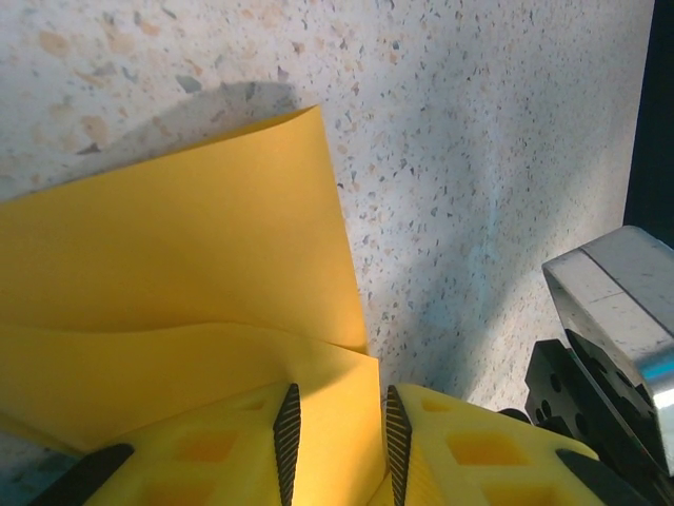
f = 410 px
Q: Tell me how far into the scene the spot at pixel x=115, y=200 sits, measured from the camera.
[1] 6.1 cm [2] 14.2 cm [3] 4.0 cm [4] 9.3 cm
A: [1]
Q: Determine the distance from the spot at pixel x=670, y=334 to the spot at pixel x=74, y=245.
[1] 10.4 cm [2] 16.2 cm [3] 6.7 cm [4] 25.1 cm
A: [1]
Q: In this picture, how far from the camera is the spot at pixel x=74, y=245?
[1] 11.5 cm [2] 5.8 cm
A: [2]
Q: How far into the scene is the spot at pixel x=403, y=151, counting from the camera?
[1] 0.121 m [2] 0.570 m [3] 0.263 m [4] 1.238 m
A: [1]
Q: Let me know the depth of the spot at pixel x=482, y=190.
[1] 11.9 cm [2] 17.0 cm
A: [2]
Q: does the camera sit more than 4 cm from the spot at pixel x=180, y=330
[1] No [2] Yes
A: [2]
